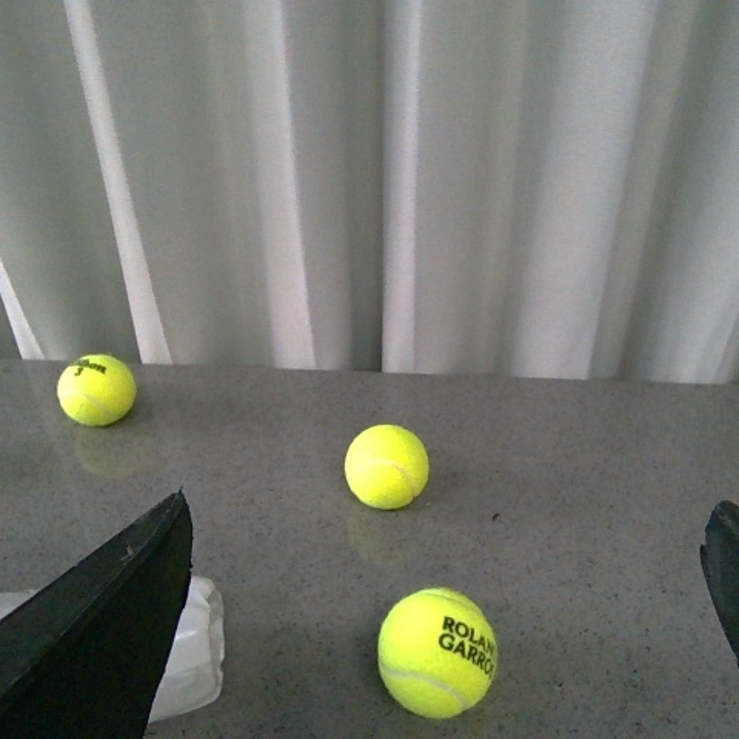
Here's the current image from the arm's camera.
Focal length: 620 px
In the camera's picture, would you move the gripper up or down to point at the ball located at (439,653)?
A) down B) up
A) down
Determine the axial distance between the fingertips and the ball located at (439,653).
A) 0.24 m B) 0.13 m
B) 0.13 m
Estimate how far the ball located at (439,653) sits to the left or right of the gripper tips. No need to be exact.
0.02 m to the right.
